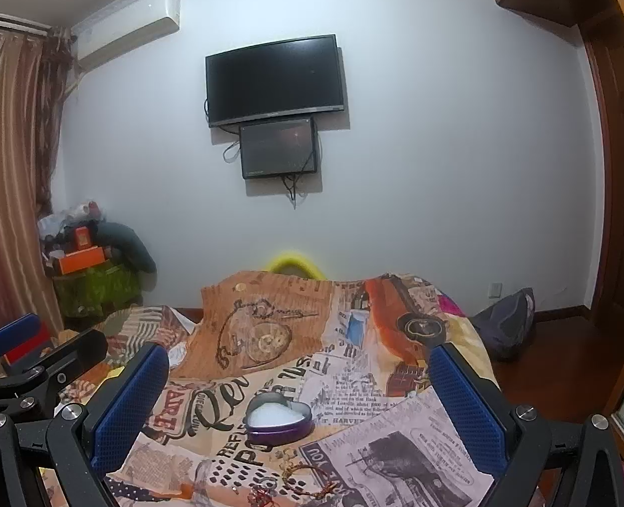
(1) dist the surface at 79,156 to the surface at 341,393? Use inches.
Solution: A straight line from the surface at 79,156 to the surface at 341,393 would be 90.3 inches long.
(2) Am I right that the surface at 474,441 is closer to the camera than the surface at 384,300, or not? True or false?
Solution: True
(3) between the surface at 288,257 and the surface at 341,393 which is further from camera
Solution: For the surface at 288,257 versus the surface at 341,393, the deeper object is the surface at 288,257.
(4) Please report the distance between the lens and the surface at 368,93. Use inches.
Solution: The surface at 368,93 lies at roughly 56.6 inches from the camera.
